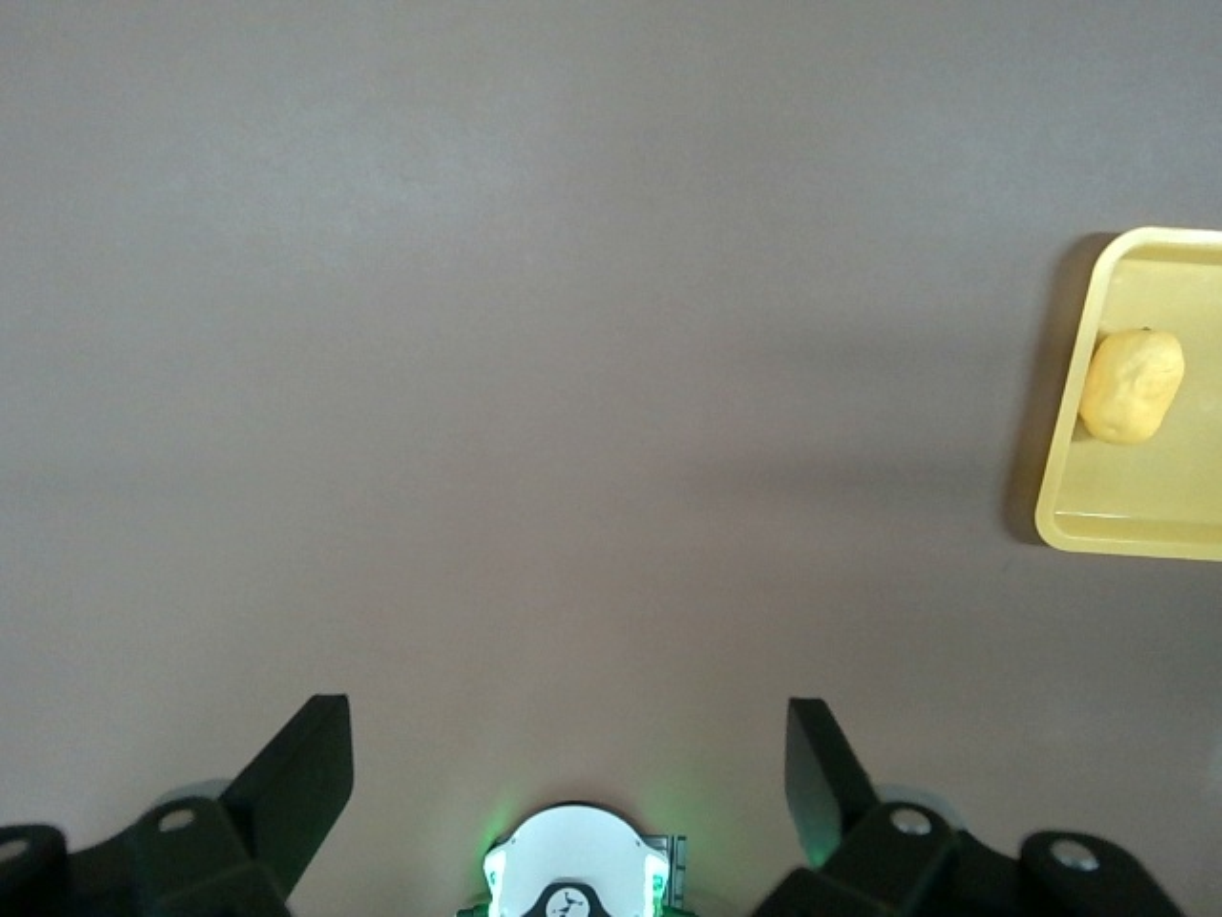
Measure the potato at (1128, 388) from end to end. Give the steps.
Real size ≈ 8.9 cm
Edges: (1104, 441), (1154, 331)
Size in pixels = √((1154 − 1104)² + (441 − 331)²) = 121 px
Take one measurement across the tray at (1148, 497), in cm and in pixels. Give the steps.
Real size ≈ 25.9 cm
Edges: (1128, 234), (1128, 553)
Size in pixels = 553 − 234 = 319 px
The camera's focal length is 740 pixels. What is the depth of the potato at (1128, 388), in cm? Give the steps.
Distance from the camera = focal length × real size ÷ size in pixels = 740 × 8.9 ÷ 121 = 54.4 cm
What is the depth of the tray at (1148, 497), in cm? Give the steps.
Distance from the camera = focal length × real size ÷ size in pixels = 740 × 25.9 ÷ 319 = 60.1 cm
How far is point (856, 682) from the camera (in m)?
0.679
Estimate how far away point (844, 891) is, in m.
0.084
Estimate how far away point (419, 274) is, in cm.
59.9
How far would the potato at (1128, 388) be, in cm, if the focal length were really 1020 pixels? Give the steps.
Distance from the camera = focal length × real size ÷ size in pixels = 1020 × 8.9 ÷ 121 = 75.0 cm
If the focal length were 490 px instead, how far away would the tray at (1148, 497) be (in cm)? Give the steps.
Distance from the camera = focal length × real size ÷ size in pixels = 490 × 25.9 ÷ 319 = 39.8 cm
